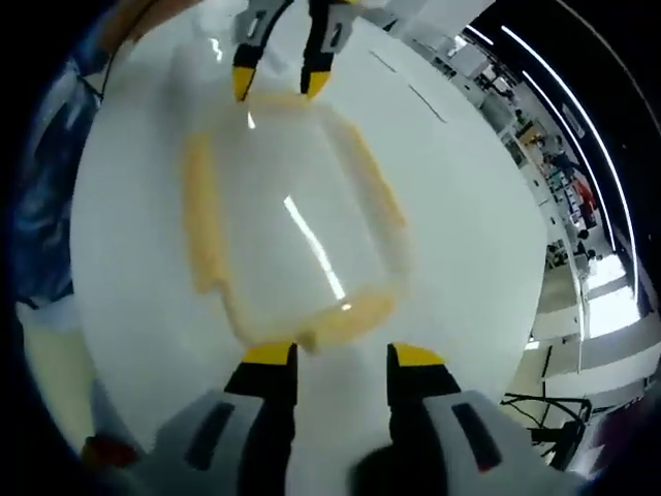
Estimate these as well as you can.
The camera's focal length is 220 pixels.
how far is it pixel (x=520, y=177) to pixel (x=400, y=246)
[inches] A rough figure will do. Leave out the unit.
32
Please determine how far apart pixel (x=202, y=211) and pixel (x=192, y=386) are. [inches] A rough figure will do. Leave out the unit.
4
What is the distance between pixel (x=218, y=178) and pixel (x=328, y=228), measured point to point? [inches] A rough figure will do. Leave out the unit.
4
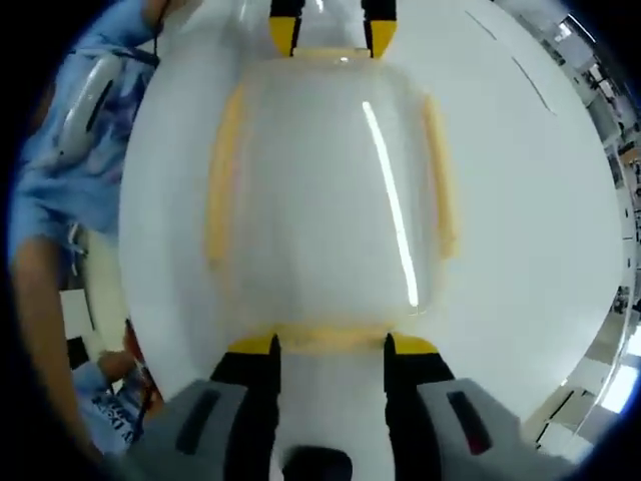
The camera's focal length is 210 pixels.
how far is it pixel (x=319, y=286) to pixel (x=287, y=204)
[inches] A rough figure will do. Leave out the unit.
2
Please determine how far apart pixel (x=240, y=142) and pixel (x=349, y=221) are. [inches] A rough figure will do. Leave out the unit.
4
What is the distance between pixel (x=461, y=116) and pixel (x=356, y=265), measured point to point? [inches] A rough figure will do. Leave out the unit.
6
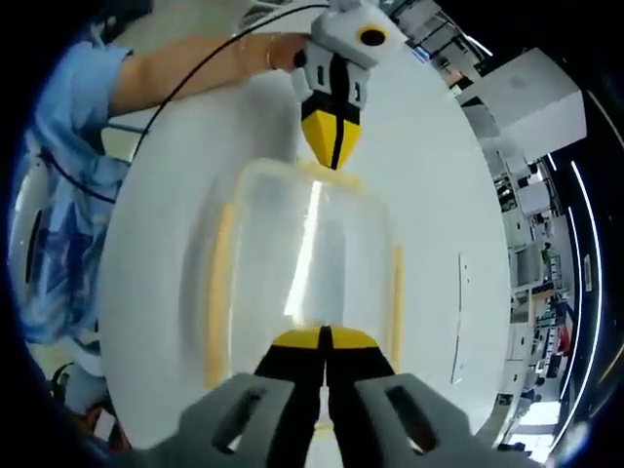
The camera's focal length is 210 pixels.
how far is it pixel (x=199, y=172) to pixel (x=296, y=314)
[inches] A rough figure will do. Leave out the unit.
7
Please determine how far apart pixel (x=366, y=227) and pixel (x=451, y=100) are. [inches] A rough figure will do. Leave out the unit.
47
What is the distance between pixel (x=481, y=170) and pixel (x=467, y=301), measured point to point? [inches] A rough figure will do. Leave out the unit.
25
